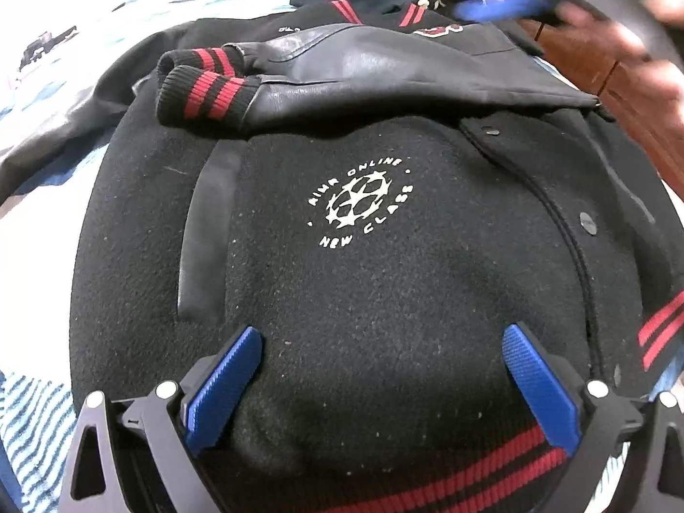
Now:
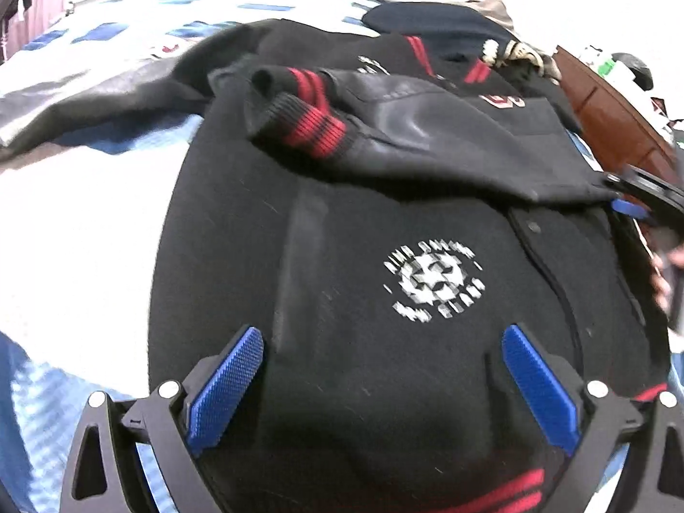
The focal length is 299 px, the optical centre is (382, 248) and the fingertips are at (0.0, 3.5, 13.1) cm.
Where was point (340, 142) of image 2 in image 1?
[240, 96]
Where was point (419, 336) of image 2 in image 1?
[345, 265]
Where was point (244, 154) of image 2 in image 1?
[158, 136]
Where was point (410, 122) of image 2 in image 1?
[322, 62]
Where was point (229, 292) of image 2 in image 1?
[138, 262]
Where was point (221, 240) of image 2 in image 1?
[134, 217]
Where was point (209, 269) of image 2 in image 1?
[121, 245]
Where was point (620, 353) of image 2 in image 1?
[632, 251]
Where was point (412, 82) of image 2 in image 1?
[324, 28]
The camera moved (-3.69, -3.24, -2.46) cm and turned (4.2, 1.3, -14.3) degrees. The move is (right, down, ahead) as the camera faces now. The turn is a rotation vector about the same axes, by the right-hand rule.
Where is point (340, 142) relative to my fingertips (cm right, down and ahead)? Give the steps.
Same point in image 1: (240, 96)
Lens distortion: too large to triangulate
Estimated depth ≈ 18.4 cm
Right of the camera ≈ -2.8 cm
Down from the camera ≈ -6.8 cm
Offset = (right, down, depth) − fingertips = (-2.8, -6.8, 18.4) − (0.0, 3.5, 13.1) = (-2.8, -10.3, 5.3) cm
Between the fingers? no
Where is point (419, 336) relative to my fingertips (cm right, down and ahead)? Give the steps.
Same point in image 1: (345, 265)
Lens distortion: small
With the camera's turn undone = (345, 265) rotated by (-4.2, -1.3, 14.3) degrees = (332, 276)
Shift in x = 332 − 419 = -87 px
Pixels from centre = 332 − 382 = -50 px
Depth = (focal length × move right − pixels from centre × move ahead) ÷ shift = (299 × (-3.69) − (-50) × (-2.46)) ÷ (-87) = (-1103.31 − 123) ÷ (-87) = -1226.31 ÷ (-87) = 14.1 cm
Right of the camera ≈ 1.8 cm
Down from the camera ≈ 4.3 cm
Offset = (right, down, depth) − fingertips = (1.8, 4.3, 14.1) − (0.0, 3.5, 13.1) = (1.8, 0.8, 1.0) cm
Between the fingers? maybe
